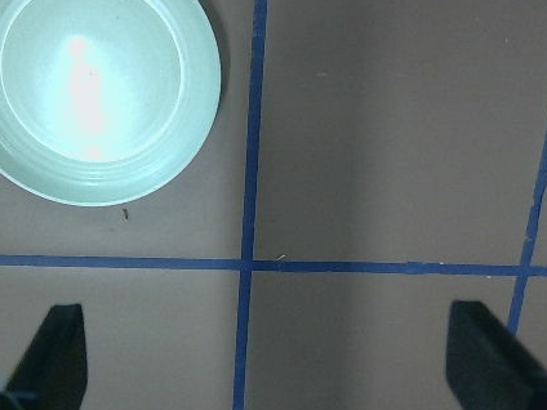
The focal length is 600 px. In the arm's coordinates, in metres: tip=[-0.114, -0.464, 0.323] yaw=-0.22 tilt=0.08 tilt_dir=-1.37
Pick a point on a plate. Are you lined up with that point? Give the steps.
Plate: at (84, 61)
Where the gripper would land: (232, 106)
Gap right in the picture ≈ -0.110 m
Gap up in the picture ≈ 0.037 m
Picture right, in the arm's axes = (cos(yaw), sin(yaw)) = (cos(-0.22), sin(-0.22)) = (0.976, -0.218)
Picture up, in the arm's axes = (-sin(yaw), cos(yaw)) = (0.218, 0.976)
Move = gap right * picture right + gap up * picture up = -0.110 * (0.976, -0.218) + 0.037 * (0.218, 0.976) = (-0.099, 0.060) m
New position = tip + move = (-0.114, -0.464) + (-0.099, 0.060) = (-0.213, -0.404) m
Length of the move = sqrt((-0.099)^2 + 0.060^2) = 0.116 m
Lined up (within 0.02 m)? 0.116 >= 0.02, so no
